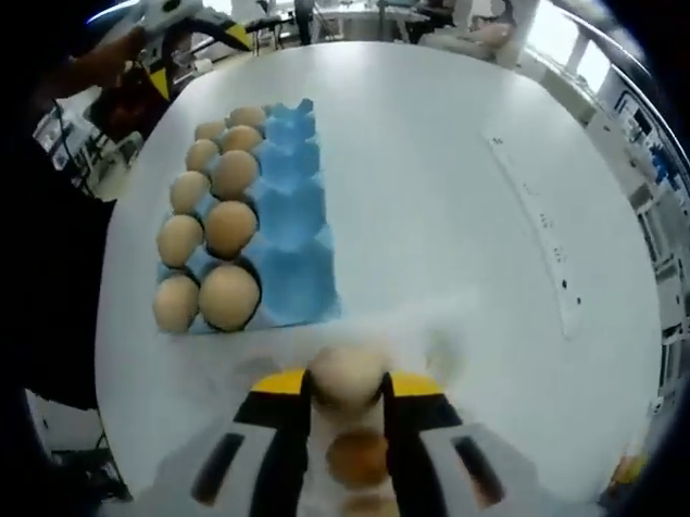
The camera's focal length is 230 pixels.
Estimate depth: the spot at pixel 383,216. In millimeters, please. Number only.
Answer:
247
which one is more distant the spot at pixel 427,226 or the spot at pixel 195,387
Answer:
spot at pixel 427,226
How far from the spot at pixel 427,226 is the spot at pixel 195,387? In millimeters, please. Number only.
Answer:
266
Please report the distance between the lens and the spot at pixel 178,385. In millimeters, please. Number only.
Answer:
108
